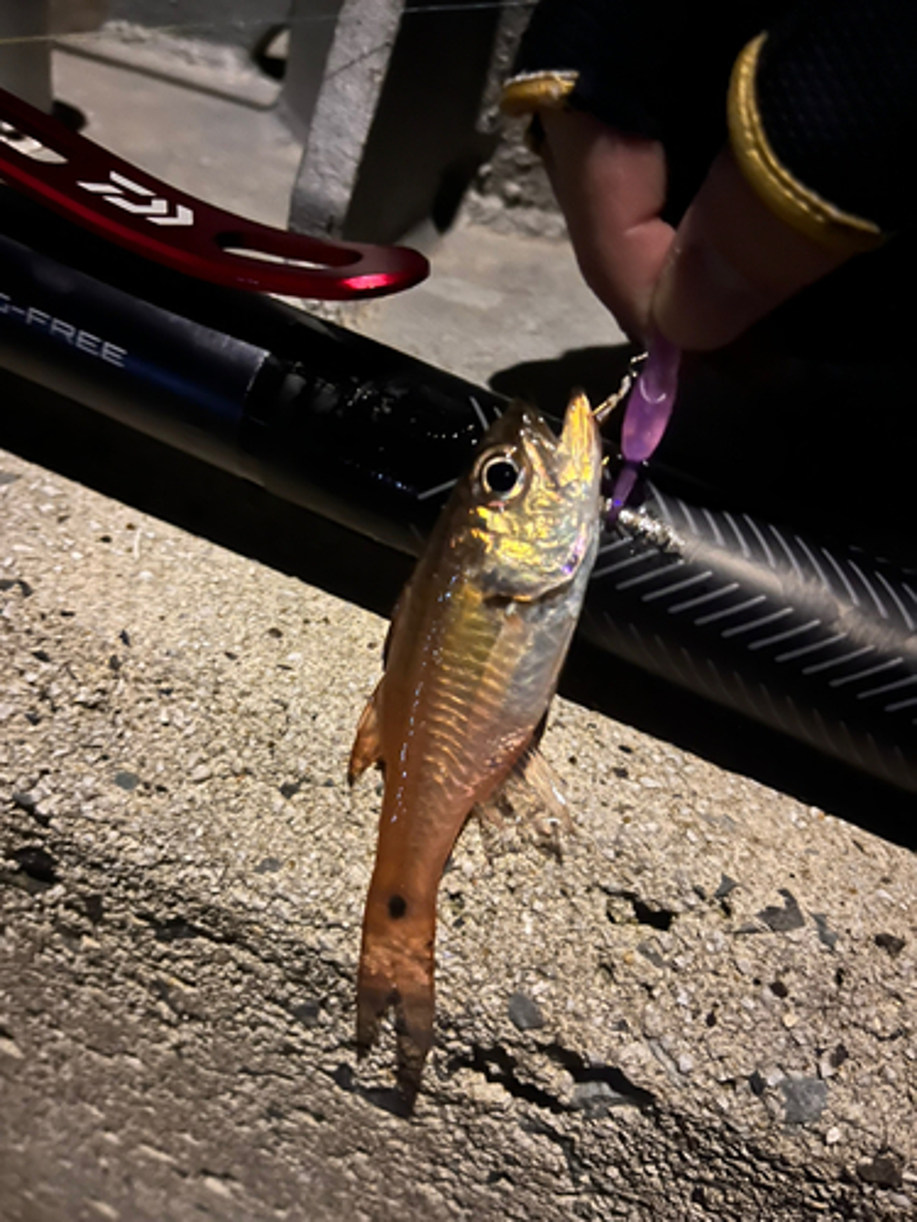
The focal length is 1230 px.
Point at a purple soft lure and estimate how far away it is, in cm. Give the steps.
Pixel: (644, 419)
Endpoints: (612, 524), (668, 343)
Size in pixels = sqrt((668 - 612)^2 + (524 - 343)^2) = 189 px
Real size: about 2.6 cm
Distance = focal length * real size / size in pixels = 1230 * 2.6 / 189 = 16.9 cm
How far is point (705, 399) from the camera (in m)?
0.214
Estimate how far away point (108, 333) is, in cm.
17.5
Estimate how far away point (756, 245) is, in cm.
15.1
